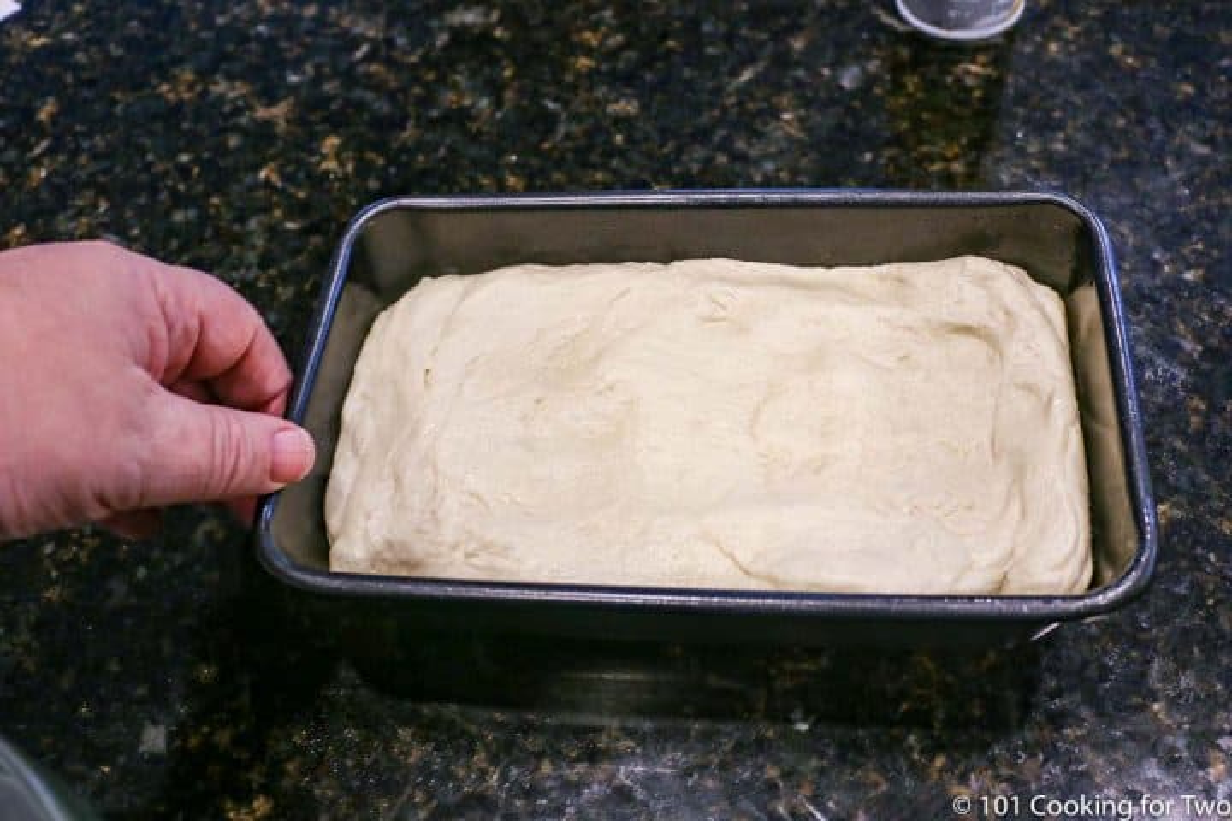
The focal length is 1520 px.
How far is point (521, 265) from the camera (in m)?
0.48
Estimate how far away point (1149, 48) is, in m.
0.58
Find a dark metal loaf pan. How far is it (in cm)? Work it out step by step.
Position in the image: (743, 238)
Opposite edges: (291, 402), (1133, 395)
Size in pixels = sqrt((1133 - 291)**2 + (402 - 395)**2) = 842 px
Actual size ~ 24.5 cm
Distance from the camera = focal length * actual size / size in pixels = 1520 * 24.5 / 842 = 44.2 cm
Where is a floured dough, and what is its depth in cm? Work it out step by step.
Position in the image: (721, 431)
Opposite edges: (341, 431), (1080, 431)
Size in pixels = 1080 - 341 = 739 px
Actual size ~ 21.1 cm
Distance from the camera = focal length * actual size / size in pixels = 1520 * 21.1 / 739 = 43.4 cm
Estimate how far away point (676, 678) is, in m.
0.43
